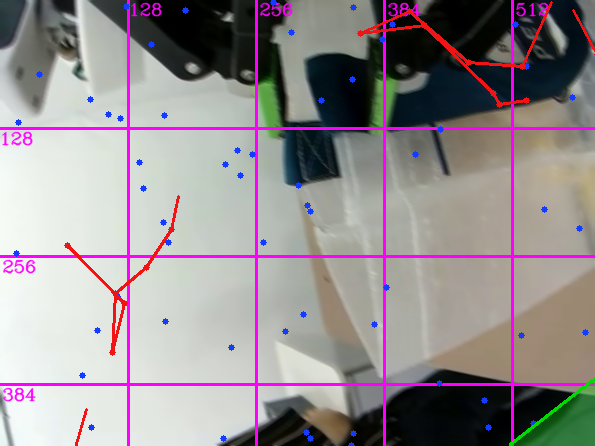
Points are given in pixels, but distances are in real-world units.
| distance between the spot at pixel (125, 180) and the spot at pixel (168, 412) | 80.1 cm |
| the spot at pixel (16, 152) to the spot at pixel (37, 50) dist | 128.6 cm |
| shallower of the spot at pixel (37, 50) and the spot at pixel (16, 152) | The spot at pixel (37, 50) |
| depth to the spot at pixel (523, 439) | 61.6 cm |
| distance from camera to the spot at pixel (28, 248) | 104.1 cm |
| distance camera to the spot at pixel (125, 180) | 113.8 cm |
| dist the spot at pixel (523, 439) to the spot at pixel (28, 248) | 156.7 cm |
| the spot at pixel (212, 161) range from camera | 119.8 cm |
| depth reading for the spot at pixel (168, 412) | 107.3 cm |
